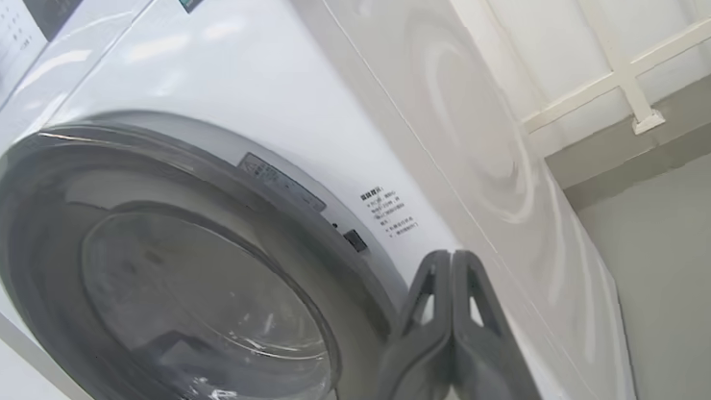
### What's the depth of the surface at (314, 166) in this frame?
393 millimetres

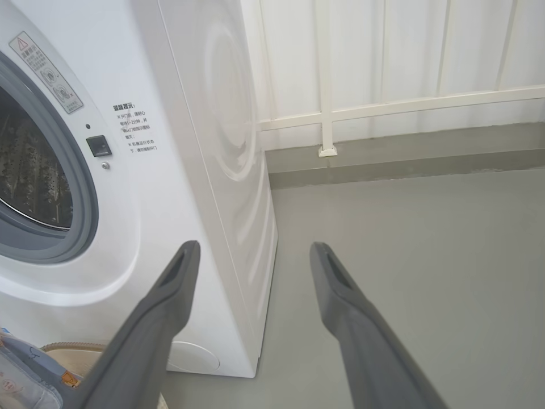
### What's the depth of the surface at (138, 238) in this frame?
332 millimetres

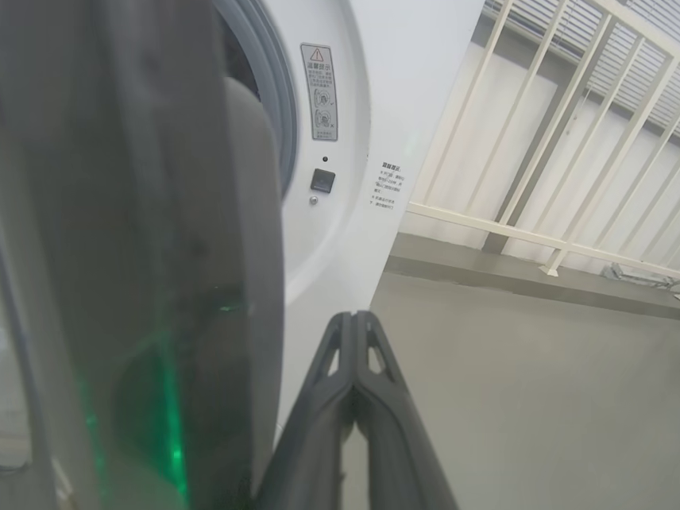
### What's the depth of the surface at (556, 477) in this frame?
733 millimetres

